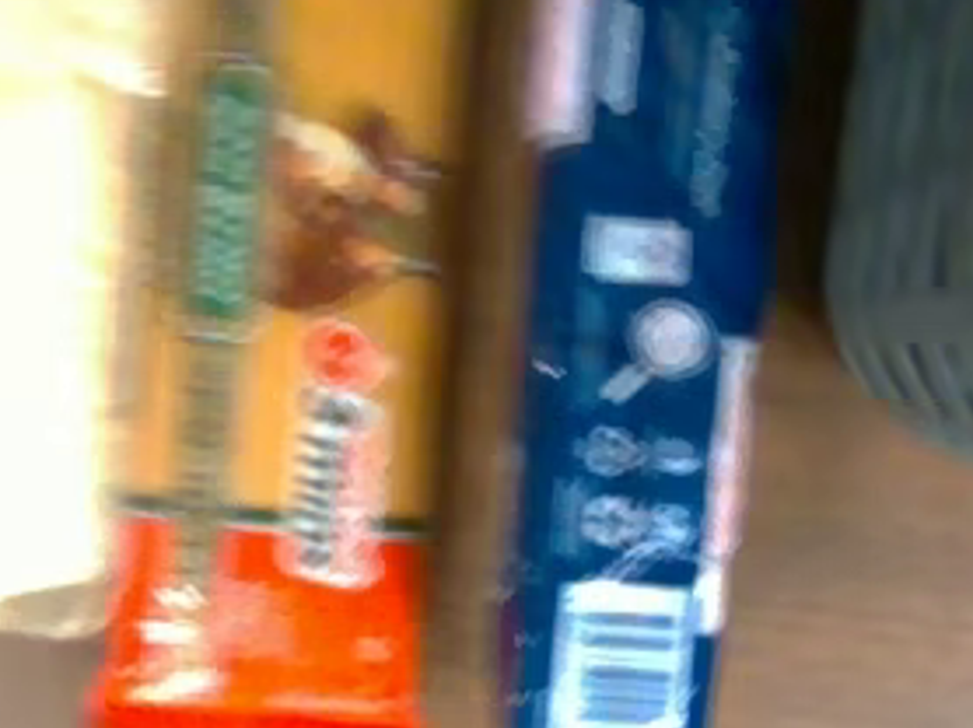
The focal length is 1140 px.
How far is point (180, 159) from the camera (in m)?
0.33
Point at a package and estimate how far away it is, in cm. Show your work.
Pixel: (264, 659)
Edges: (155, 280), (438, 301)
Span in the image = √((438 − 155)² + (301 − 280)²) = 284 px
Real span ≈ 8.3 cm
Distance = focal length × real span ÷ span in the image = 1140 × 8.3 ÷ 284 = 33.3 cm
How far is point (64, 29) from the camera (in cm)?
34.1
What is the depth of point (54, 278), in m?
0.35
